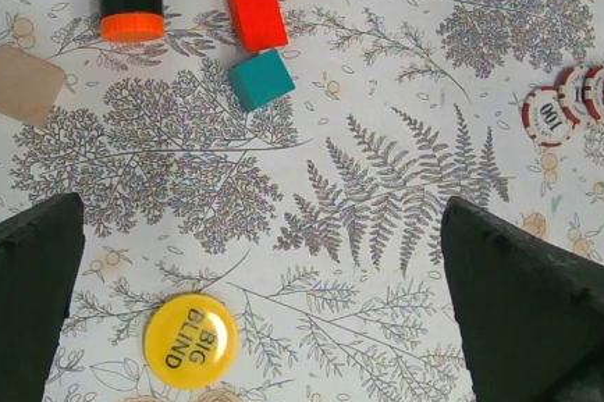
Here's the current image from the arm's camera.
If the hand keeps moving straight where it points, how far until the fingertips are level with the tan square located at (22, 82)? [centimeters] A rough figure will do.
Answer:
It's 13 centimeters.
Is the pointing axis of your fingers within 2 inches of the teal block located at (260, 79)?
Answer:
no
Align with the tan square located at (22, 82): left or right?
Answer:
Looks like left.
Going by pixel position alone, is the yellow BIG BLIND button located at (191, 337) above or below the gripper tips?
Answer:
The yellow BIG BLIND button located at (191, 337) appears below the gripper tips in the shot.
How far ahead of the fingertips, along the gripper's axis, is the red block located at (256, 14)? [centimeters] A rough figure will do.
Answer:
Roughly 18 centimeters.
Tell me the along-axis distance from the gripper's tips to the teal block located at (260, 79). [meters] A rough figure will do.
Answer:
The teal block located at (260, 79): 0.14 meters.
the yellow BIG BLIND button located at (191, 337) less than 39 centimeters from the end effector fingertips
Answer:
yes
